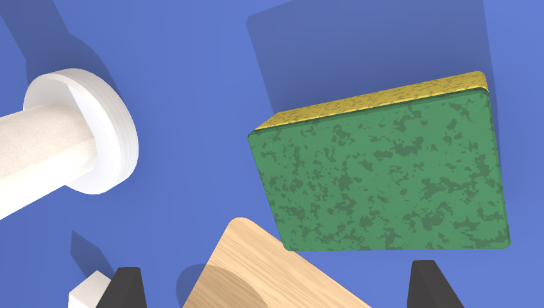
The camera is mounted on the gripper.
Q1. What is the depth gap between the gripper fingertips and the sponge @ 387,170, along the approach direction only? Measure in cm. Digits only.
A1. 5.0

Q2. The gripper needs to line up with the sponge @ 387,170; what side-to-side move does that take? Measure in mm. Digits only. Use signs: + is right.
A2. 48

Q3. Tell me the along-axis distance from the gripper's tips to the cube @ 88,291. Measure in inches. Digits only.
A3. 6.7

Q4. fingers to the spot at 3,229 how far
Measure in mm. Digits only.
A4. 392

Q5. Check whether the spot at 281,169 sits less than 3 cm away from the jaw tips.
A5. no

